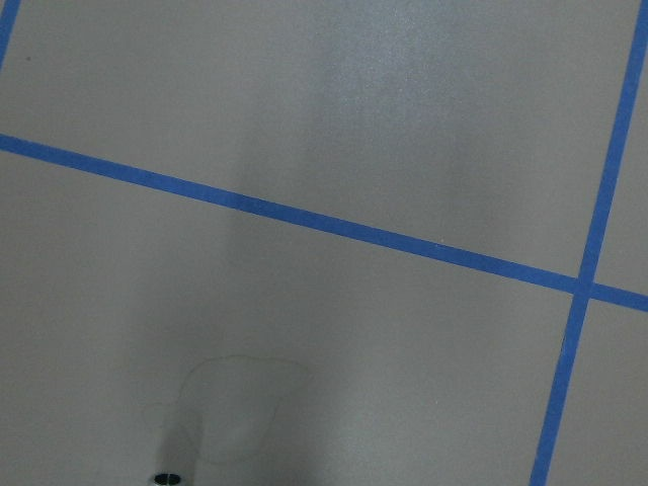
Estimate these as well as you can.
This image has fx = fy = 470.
Input: Range to point column 241, row 388?
Output: Close to 29.5 cm.
Input: Compute the norm of the vector from point column 91, row 371 to point column 625, row 139.
Output: Around 37.2 cm, point to point.
Input: How far is point column 241, row 388 located from point column 644, row 169?
Output: Roughly 29.4 cm.
Input: Point column 326, row 358 is how far from point column 103, row 179?
Output: Roughly 18.2 cm.
